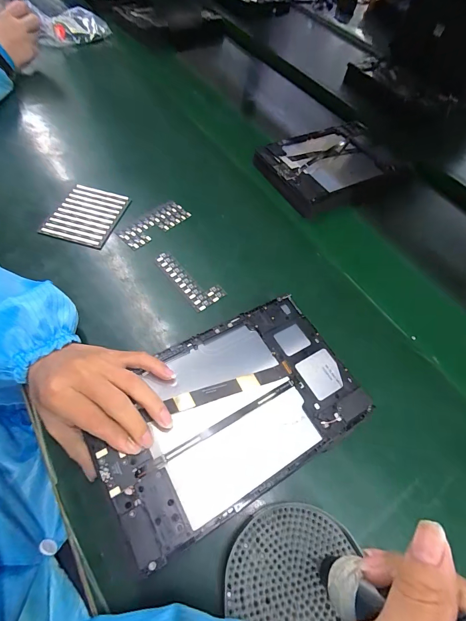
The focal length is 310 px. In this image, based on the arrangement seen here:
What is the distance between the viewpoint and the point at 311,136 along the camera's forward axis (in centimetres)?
55.4

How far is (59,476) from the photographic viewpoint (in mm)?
269

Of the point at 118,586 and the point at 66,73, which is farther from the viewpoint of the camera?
the point at 66,73

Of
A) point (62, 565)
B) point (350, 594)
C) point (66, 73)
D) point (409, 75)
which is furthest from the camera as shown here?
point (409, 75)

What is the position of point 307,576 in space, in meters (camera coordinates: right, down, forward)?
(0.059, 0.211, 0.246)

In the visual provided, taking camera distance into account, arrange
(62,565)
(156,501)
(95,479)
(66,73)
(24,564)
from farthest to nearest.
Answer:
1. (66,73)
2. (62,565)
3. (24,564)
4. (95,479)
5. (156,501)

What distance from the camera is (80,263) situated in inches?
15.57

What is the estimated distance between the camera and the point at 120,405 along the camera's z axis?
25.1 centimetres

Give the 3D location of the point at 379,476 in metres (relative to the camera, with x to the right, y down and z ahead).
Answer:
(0.140, 0.158, 0.294)

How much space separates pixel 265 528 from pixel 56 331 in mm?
256

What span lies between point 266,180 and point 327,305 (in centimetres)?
24.9

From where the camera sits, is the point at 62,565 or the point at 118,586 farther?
the point at 62,565

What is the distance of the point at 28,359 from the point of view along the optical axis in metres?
0.28

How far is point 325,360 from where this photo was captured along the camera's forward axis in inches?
12.61

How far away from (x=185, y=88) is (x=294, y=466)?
2.404ft

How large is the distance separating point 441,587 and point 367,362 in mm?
237

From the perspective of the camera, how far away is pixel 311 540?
0.846 ft

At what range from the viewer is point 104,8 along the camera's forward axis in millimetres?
787

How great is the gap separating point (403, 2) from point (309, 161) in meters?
1.18

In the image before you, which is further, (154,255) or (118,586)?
(154,255)

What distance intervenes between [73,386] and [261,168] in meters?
0.43

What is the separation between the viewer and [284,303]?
0.35 meters

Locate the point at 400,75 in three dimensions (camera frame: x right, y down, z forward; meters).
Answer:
(0.484, -0.678, 0.893)
